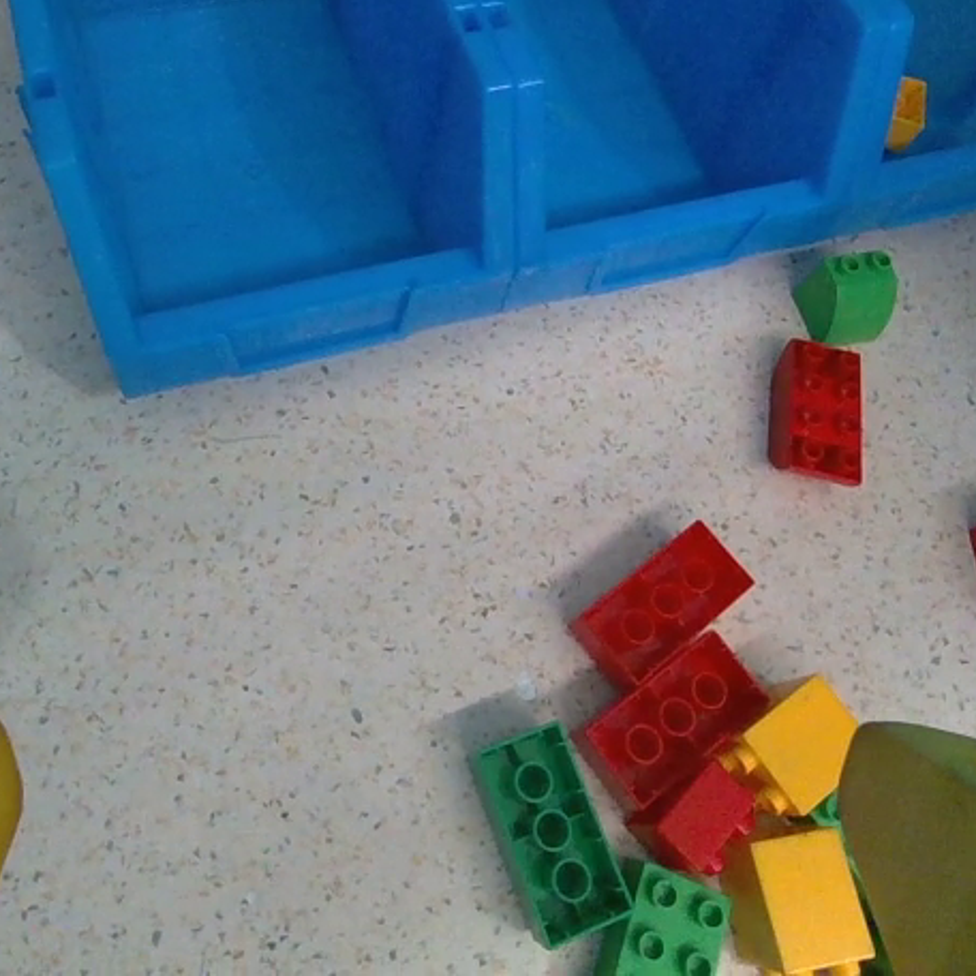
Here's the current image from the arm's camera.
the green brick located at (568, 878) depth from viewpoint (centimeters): 28
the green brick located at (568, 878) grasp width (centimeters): 3
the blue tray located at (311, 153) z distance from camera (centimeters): 39
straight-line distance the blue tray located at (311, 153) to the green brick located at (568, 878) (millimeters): 323
